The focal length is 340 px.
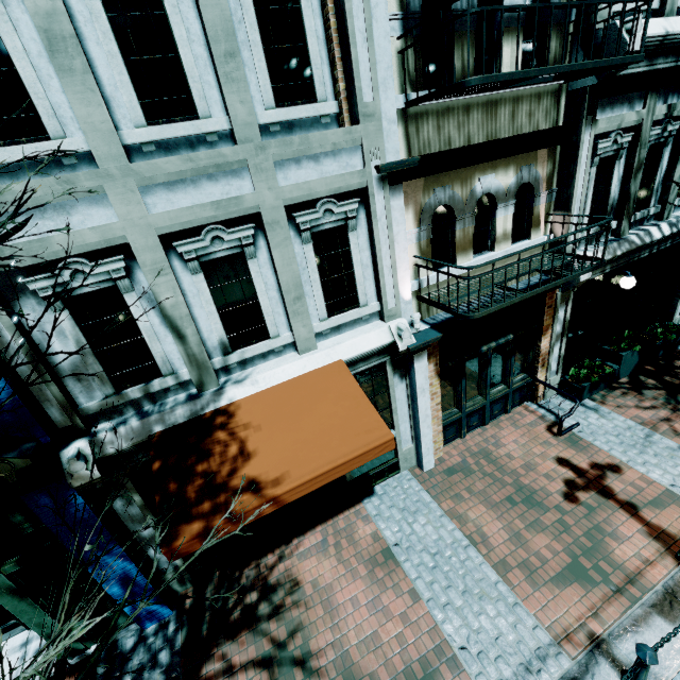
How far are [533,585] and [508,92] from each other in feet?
26.2

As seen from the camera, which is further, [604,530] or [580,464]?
[580,464]

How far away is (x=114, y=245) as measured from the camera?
410 centimetres

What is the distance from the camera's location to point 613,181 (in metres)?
7.16

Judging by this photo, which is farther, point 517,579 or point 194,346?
point 517,579

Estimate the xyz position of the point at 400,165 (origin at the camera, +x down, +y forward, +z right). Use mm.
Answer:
(-2536, 4934, 871)

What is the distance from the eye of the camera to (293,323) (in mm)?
5238

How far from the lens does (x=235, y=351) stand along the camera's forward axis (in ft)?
17.1

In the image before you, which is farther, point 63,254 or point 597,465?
point 597,465

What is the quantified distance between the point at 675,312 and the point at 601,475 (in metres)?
6.43

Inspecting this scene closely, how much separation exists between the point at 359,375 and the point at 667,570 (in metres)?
5.63

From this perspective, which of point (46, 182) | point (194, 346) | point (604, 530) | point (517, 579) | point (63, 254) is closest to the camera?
point (46, 182)

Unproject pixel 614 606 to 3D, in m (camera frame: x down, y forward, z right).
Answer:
(3.91, 5.00, 4.04)

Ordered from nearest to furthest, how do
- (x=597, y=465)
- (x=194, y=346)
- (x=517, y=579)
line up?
(x=194, y=346)
(x=517, y=579)
(x=597, y=465)

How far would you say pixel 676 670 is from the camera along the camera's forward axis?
4312 mm

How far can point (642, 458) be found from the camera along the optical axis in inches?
273

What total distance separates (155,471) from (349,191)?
468cm

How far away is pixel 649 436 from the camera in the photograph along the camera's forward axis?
738 cm

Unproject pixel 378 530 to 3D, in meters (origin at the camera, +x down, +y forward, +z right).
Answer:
(3.71, 6.61, 0.75)

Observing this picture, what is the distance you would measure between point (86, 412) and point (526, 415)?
9050mm

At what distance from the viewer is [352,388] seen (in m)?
5.20

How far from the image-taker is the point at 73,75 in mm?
3527

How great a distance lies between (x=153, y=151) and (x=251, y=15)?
1998 millimetres
